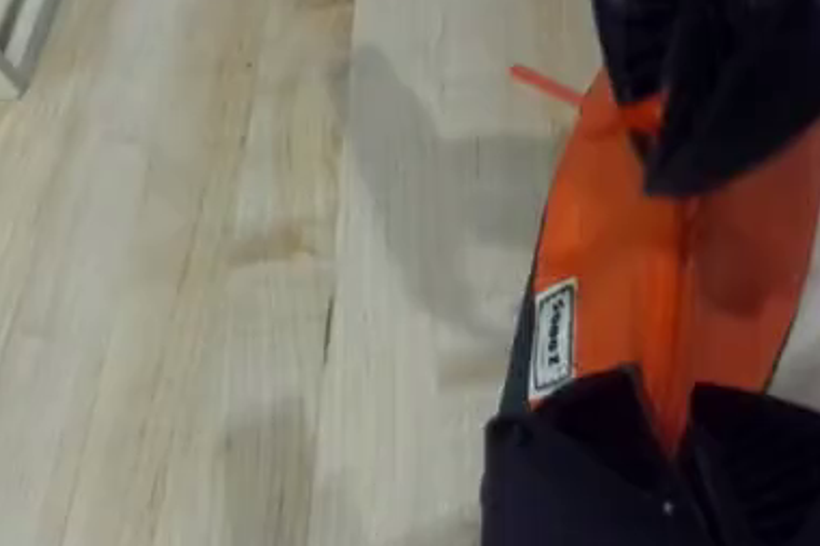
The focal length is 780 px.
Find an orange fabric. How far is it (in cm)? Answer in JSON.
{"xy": [687, 266], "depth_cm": 19.5}
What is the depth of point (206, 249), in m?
0.34
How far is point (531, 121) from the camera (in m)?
0.35
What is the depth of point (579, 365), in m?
0.21
